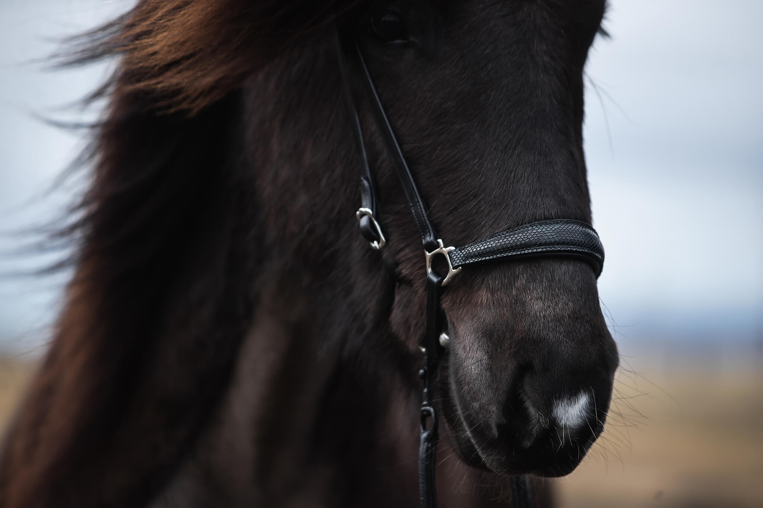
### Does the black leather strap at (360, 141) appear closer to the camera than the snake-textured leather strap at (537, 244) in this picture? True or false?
false

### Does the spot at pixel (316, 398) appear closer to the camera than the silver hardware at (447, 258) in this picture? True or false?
false

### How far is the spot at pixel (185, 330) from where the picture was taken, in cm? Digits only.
89

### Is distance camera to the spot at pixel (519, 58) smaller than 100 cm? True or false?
true

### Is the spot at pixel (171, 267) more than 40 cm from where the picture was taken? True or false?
true

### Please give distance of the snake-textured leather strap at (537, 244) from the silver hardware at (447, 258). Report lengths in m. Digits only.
0.08

